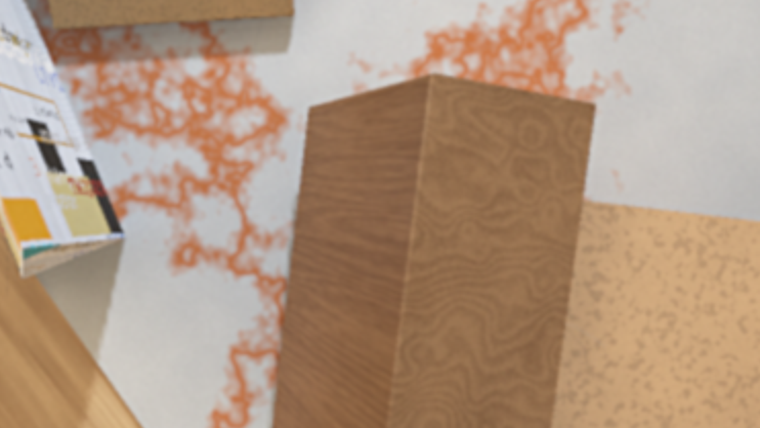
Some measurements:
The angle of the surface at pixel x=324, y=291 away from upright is 21 degrees.
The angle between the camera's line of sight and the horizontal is 90 degrees.
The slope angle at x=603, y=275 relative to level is 0 degrees.
